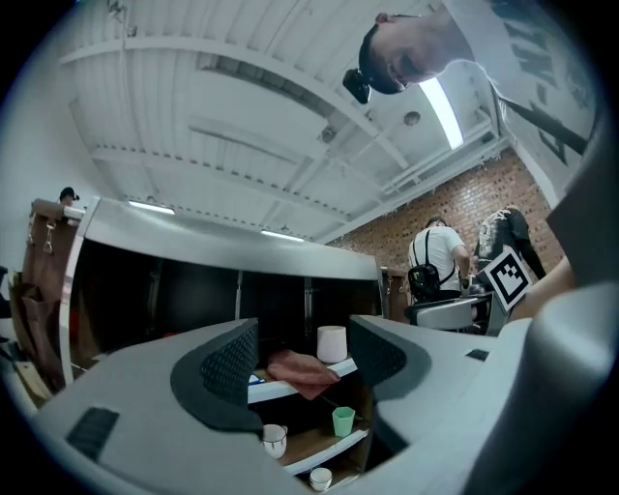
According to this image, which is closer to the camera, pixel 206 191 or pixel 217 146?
pixel 217 146

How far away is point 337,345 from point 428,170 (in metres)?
2.922

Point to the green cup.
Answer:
(344, 420)

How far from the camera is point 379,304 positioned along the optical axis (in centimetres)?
43.3

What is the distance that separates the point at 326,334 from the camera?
0.358 metres

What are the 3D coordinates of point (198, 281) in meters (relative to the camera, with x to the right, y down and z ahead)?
(-0.465, 0.155, 0.525)

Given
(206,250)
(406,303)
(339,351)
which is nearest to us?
(206,250)

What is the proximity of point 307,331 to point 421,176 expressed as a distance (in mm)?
2925

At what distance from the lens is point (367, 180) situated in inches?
86.68

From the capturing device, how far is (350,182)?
2374 mm

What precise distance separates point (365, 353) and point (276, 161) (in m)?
2.534

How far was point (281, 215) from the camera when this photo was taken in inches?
143.65

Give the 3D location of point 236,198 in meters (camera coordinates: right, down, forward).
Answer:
(-1.583, -1.035, 2.946)

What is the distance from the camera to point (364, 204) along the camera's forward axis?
324.7 cm

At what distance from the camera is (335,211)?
3515 millimetres

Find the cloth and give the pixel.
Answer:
(299,369)

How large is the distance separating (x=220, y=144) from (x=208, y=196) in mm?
1507

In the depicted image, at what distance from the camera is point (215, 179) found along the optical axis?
83.40 inches

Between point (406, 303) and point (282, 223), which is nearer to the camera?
point (406, 303)
